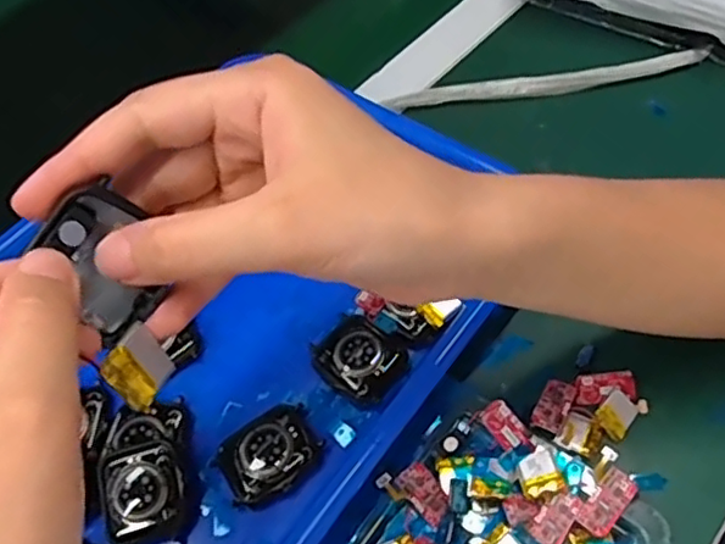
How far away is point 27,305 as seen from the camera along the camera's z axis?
0.175m

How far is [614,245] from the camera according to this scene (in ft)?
0.836

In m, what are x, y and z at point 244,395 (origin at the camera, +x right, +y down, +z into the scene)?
(-0.058, 0.061, 0.361)

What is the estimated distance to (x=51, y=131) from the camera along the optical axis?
2.249 m

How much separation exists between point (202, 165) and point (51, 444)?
9.9 cm

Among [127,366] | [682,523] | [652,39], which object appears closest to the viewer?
[127,366]

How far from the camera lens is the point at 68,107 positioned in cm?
226.8

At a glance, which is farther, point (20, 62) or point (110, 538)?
point (20, 62)

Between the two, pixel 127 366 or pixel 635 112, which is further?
pixel 635 112

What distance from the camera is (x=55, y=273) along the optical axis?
193 mm

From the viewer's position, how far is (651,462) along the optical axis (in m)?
0.333

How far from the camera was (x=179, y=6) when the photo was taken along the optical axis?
89.38 inches

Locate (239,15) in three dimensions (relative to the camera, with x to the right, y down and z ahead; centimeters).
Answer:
(-39.6, -83.7, 232.8)

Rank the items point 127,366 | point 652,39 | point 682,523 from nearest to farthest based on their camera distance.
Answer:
point 127,366 < point 682,523 < point 652,39

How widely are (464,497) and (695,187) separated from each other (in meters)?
0.171

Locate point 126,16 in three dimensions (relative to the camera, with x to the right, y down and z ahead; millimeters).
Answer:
(-716, -782, 2222)

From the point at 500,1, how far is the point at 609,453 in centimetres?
34.3

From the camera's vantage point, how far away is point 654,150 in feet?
1.452

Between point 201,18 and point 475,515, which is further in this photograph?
point 201,18

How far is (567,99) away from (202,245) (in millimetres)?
330

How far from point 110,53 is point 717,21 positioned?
7.032 feet

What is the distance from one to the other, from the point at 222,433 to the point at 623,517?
0.626ft

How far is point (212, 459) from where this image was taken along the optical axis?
1.129 ft
